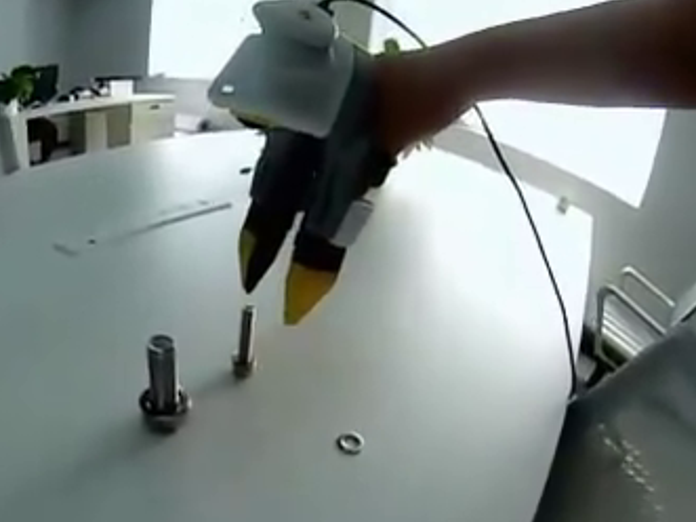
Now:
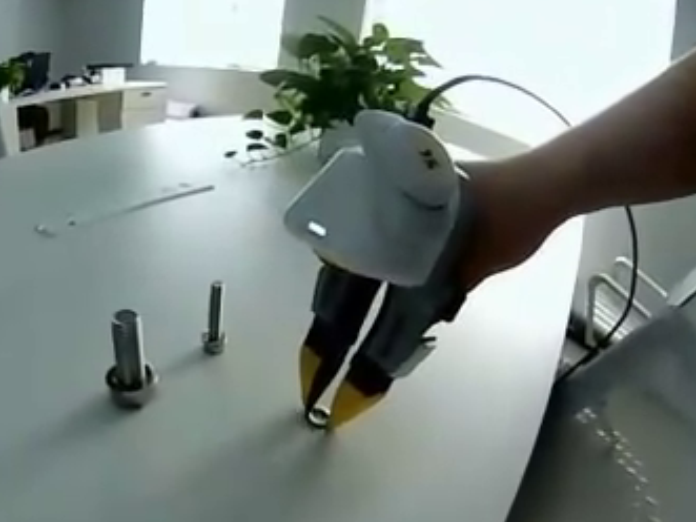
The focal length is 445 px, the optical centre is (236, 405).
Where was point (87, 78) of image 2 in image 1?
[95, 91]
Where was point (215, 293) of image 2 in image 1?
[246, 318]
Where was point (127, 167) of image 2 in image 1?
[141, 183]
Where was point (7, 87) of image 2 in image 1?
[16, 99]
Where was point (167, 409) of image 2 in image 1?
[200, 434]
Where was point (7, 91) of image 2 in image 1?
[16, 103]
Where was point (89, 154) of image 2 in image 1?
[101, 169]
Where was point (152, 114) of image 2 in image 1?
[161, 128]
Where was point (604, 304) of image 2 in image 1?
[615, 316]
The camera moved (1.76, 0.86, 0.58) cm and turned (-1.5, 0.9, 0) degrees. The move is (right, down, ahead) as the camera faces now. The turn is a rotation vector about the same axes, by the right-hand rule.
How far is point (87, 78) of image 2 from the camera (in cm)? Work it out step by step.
In image 1: (95, 91)
Lens distortion: too large to triangulate
Depth by eye ≈ 312.1 cm
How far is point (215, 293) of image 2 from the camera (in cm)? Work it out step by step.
In image 1: (246, 318)
Lens distortion: small
With the camera's turn undone = (246, 318) rotated by (1.5, -0.9, 0) degrees = (239, 306)
Disparity in x = 239 − 215 = 24 px
Pixels from centre = 239 − 236 = 3 px
Depth = (focal length × move right − pixels from centre × move ahead) ÷ disparity = (445 × 1.76 − 3 × 0.58) ÷ 24 = (783.2 − 1.74) ÷ 24 = 781.46 ÷ 24 = 32.6 cm
